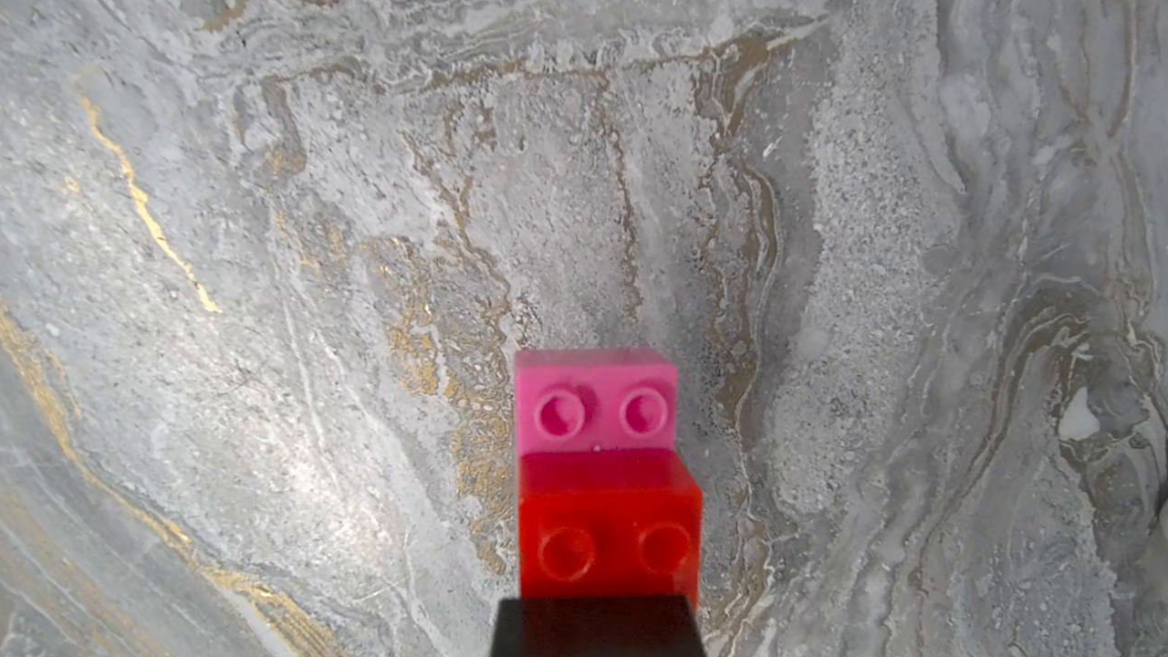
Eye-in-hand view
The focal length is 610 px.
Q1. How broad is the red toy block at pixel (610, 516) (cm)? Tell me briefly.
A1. 3.0 cm

